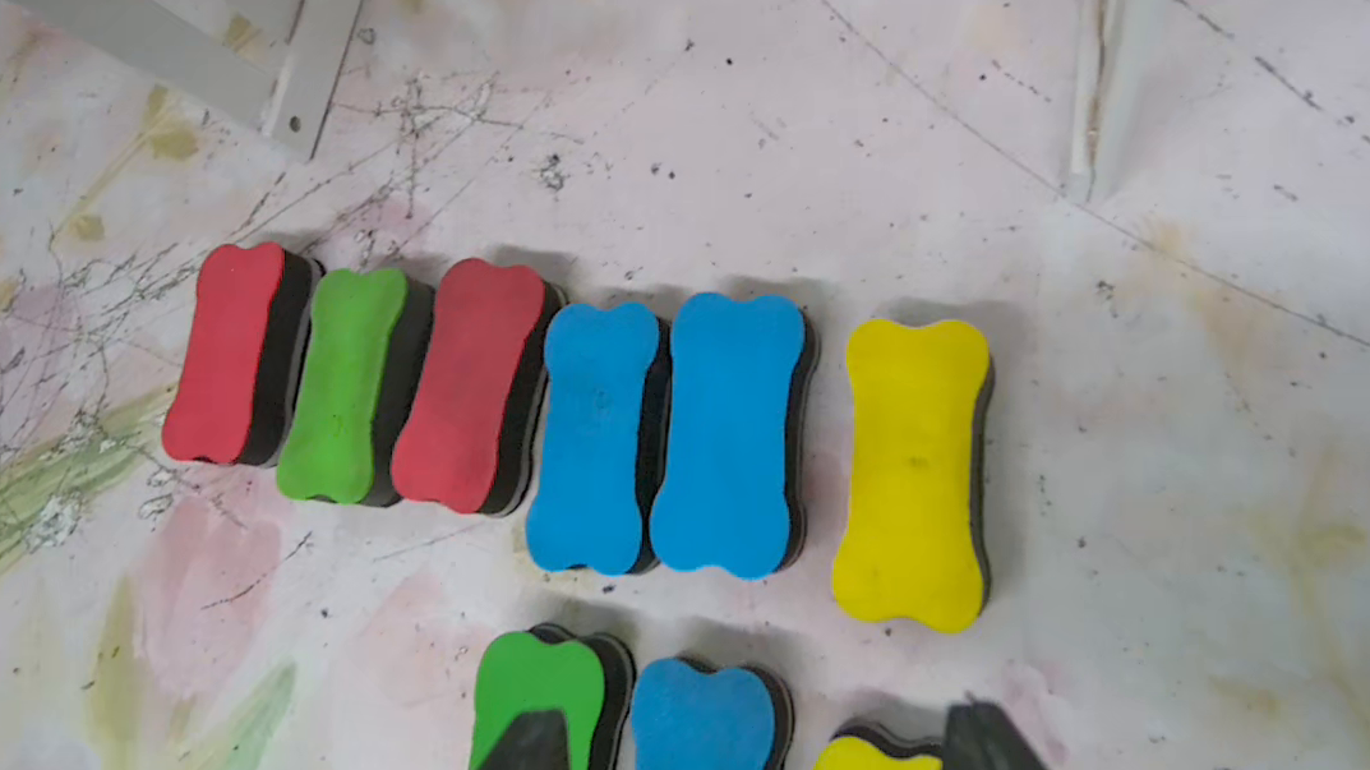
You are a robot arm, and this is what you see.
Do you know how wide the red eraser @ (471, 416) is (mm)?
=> 39mm
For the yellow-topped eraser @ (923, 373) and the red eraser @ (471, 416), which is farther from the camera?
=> the red eraser
